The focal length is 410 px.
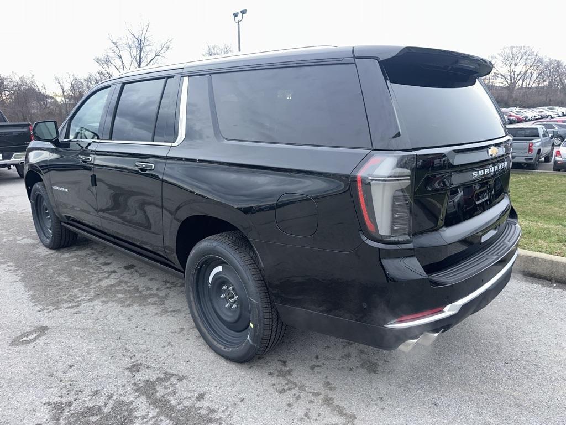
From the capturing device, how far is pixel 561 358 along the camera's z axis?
2754 mm

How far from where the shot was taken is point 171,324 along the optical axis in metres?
3.28

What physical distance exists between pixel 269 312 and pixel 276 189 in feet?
2.49

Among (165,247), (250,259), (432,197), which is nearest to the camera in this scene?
(432,197)

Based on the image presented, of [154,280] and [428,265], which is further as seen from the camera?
[154,280]

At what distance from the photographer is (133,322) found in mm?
3320

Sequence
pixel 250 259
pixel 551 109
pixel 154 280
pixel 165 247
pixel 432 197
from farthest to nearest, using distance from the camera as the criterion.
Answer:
pixel 551 109, pixel 154 280, pixel 165 247, pixel 250 259, pixel 432 197

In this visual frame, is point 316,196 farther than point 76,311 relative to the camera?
No

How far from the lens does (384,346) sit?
2.09m

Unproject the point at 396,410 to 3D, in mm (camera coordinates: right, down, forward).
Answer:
(631, 1106, 2291)

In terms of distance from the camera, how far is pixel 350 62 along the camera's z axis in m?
2.14

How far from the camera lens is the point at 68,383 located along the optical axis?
101 inches

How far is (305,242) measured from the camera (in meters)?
2.16

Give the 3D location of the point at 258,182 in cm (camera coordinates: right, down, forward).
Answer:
(-14, -17, 234)

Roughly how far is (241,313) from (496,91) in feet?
276

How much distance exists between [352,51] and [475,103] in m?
1.01

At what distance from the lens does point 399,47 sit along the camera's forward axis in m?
2.09

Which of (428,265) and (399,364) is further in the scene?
(399,364)

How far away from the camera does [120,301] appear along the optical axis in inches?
146

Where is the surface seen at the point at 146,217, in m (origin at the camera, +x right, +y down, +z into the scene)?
(-1.07, 0.04, 3.21)

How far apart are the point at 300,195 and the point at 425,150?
66cm

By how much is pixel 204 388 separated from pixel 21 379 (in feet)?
3.85

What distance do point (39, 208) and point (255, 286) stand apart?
4.09m
